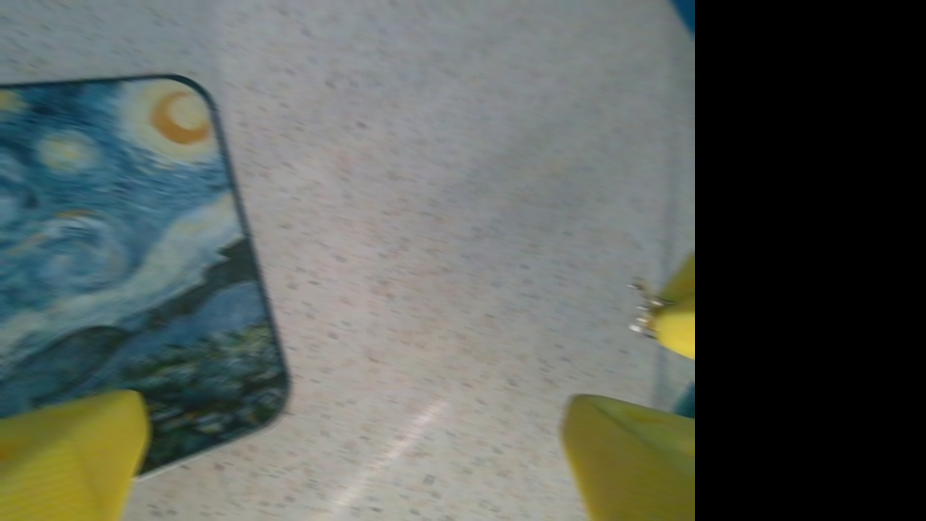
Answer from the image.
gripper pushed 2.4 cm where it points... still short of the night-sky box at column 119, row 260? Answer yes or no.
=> Yes.
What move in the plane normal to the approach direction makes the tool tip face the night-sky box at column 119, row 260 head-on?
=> Left by 7.4 cm and up by 1.2 cm.
